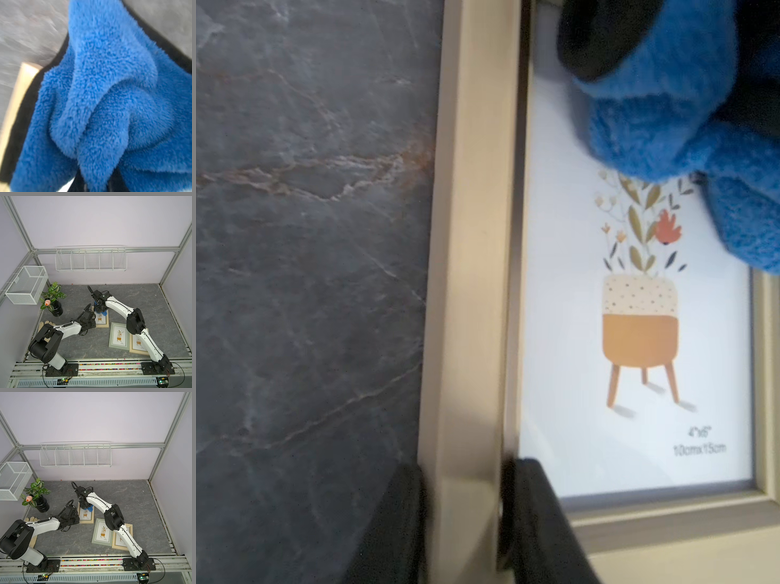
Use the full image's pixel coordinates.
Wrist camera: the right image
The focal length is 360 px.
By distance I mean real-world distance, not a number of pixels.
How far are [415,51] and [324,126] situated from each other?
0.036 metres

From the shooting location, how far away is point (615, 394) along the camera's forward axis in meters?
0.125

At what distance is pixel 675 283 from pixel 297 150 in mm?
131

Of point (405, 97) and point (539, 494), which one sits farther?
point (405, 97)

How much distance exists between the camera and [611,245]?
0.125 metres

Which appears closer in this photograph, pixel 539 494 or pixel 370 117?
pixel 539 494

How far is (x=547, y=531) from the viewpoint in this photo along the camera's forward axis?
0.070m

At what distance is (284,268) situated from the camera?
0.297ft

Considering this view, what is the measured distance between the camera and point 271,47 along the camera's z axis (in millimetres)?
90

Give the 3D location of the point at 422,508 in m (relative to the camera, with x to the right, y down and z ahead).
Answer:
(-0.017, 0.051, 0.091)

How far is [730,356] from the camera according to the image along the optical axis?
144 mm

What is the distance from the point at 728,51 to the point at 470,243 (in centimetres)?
7.0

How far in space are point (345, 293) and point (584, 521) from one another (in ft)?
0.324

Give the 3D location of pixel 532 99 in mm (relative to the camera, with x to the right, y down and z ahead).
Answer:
(14, -58, 115)

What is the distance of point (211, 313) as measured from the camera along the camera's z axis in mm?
84

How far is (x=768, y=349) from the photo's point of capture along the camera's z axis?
14.5cm

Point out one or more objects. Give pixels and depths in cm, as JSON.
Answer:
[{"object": "bunched cloth", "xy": [714, 130], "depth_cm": 10.2}]
